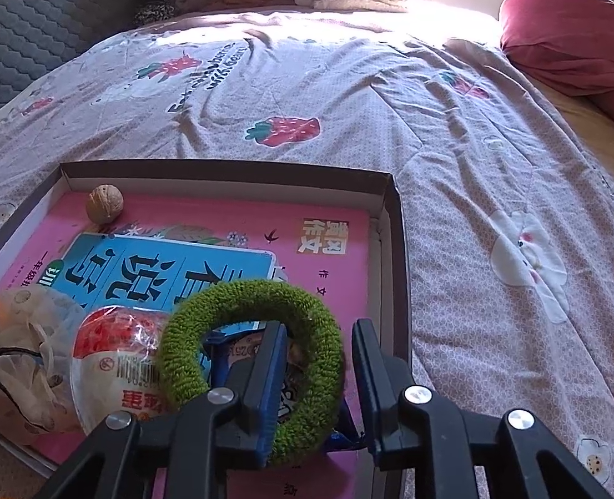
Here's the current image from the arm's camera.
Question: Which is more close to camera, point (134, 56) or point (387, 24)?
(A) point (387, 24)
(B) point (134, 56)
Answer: (B) point (134, 56)

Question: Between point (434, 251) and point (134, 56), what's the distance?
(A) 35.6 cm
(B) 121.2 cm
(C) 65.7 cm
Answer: (C) 65.7 cm

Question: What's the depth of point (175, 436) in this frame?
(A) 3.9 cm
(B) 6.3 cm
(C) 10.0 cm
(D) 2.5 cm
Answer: (B) 6.3 cm

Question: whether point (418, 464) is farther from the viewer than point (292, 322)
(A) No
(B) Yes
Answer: (A) No

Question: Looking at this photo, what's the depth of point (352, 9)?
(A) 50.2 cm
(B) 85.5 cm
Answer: (B) 85.5 cm

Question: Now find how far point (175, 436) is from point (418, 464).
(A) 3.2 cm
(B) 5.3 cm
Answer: (B) 5.3 cm

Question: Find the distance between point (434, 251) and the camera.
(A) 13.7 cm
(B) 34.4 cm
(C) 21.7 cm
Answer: (C) 21.7 cm

